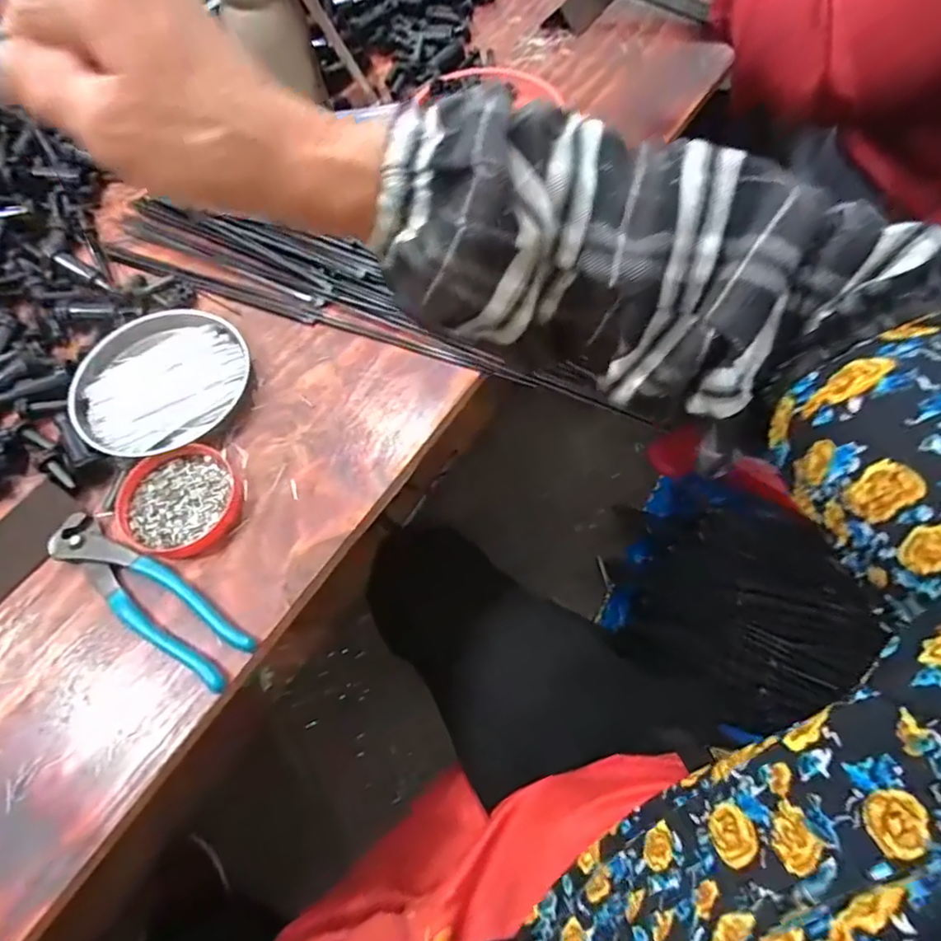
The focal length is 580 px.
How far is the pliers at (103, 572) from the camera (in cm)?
38.0
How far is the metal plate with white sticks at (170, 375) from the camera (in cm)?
45.9
